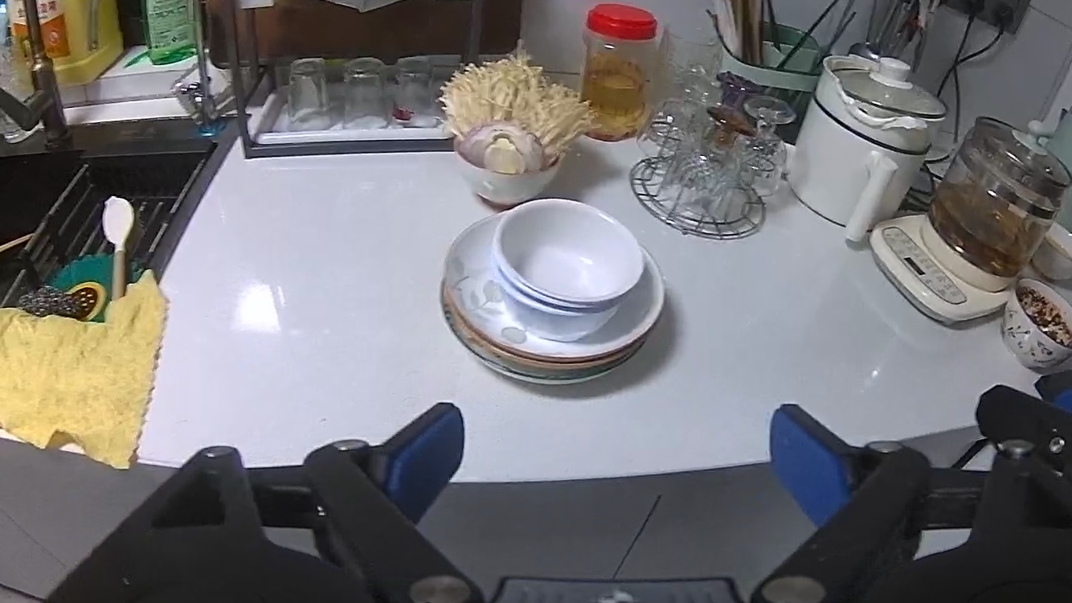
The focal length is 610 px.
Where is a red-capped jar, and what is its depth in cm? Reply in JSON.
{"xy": [621, 50], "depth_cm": 73.4}
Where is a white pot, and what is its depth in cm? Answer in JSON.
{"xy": [858, 159], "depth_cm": 69.0}
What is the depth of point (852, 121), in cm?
67.4
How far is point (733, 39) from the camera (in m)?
0.740
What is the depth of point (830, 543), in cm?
7.1
